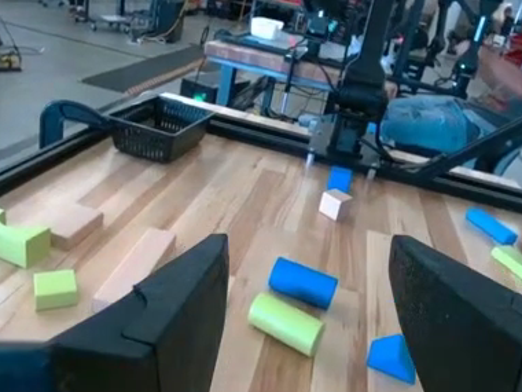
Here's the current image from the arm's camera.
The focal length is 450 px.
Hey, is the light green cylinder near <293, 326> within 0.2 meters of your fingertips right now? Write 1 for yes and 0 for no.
0
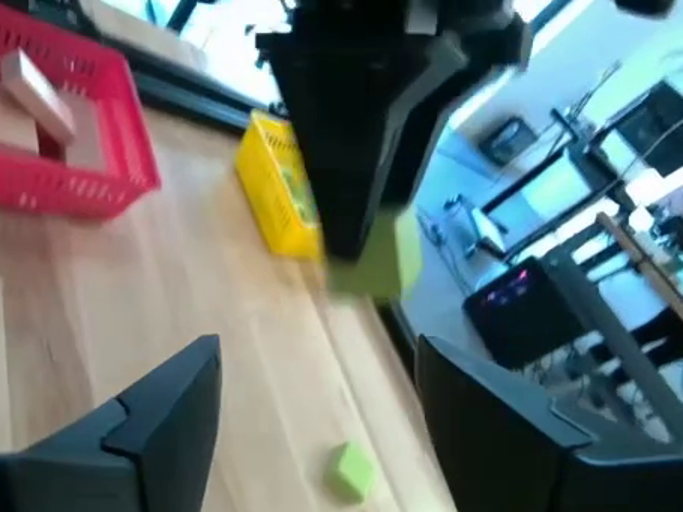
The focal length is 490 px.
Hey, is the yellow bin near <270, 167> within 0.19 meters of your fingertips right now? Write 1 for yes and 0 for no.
0
